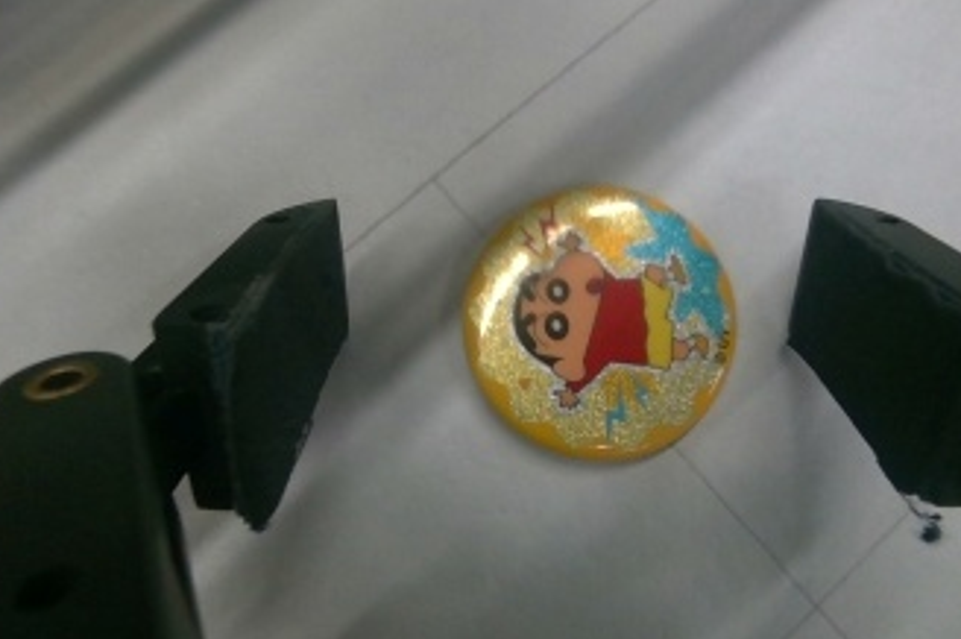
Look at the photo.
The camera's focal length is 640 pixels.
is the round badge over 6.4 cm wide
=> No.
